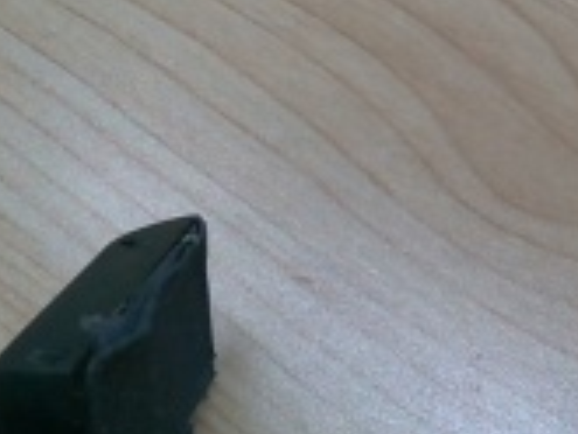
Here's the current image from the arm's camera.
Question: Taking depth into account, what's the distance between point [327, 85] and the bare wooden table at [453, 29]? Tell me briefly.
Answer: Approximately 26 mm.

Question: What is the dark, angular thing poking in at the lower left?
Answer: It looks like the tip of a gripper finger, probably the robot's own.

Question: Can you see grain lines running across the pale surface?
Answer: Yes, thin brownish grain lines run across it.

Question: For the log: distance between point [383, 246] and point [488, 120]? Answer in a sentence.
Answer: My estimate is 30 mm.

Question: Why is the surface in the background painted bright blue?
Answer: It isn't bright blue; it's a pale, light brown wood color.

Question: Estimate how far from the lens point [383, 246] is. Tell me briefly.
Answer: Estimated at 117 mm.

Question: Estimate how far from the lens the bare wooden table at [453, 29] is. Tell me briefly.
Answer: Close to 136 mm.

